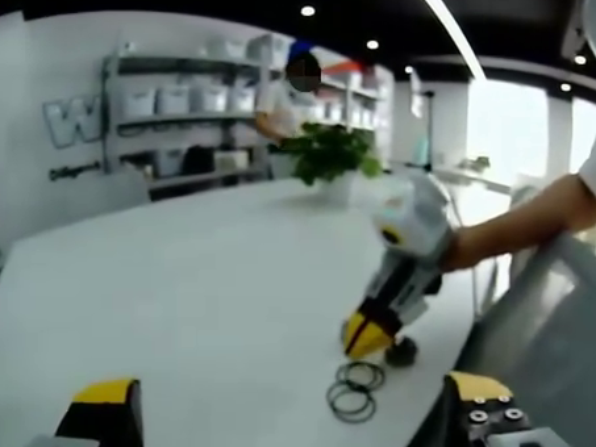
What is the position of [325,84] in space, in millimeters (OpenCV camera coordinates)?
(361, -1772, 3251)

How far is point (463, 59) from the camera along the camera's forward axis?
11.317ft

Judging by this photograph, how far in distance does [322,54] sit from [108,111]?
292.5 centimetres

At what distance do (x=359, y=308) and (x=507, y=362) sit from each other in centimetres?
18.9

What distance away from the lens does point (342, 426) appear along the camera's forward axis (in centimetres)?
20.5

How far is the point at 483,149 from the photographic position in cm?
399.5

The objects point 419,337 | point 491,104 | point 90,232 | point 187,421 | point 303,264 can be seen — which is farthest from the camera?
point 491,104

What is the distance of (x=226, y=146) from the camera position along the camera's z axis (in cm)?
298.6

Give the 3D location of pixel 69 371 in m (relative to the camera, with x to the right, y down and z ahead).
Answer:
(-0.285, 0.176, 0.223)

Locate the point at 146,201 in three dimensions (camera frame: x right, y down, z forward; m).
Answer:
(-0.736, -0.120, 1.229)

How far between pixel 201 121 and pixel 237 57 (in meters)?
0.76

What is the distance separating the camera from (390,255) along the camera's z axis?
312 mm

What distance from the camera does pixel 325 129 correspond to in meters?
0.99

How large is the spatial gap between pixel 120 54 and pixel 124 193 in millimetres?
1312

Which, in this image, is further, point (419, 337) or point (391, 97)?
point (391, 97)

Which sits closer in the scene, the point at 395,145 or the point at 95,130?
the point at 95,130

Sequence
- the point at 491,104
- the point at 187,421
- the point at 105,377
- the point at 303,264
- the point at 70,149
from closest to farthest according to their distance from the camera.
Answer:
the point at 187,421, the point at 105,377, the point at 303,264, the point at 70,149, the point at 491,104

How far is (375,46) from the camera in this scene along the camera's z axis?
3.67m

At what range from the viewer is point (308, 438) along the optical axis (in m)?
0.19

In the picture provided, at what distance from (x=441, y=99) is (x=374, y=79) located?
1537 mm

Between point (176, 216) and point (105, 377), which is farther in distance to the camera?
point (176, 216)

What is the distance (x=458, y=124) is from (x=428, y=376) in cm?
524.7

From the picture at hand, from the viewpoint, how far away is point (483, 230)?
0.29 metres
